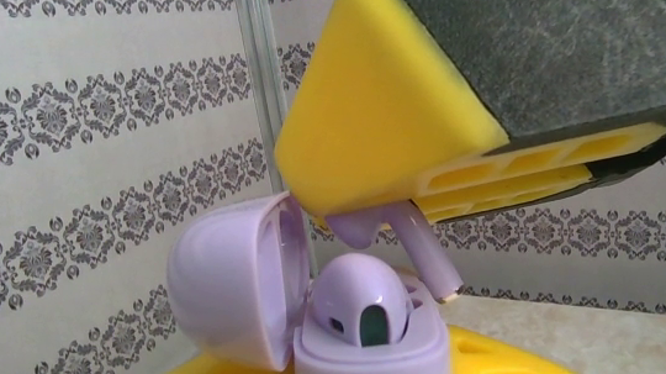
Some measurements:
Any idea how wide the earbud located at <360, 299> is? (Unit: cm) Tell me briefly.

Probably around 1.3 centimetres.

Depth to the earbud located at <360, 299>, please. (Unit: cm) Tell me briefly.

5.9 centimetres, roughly.

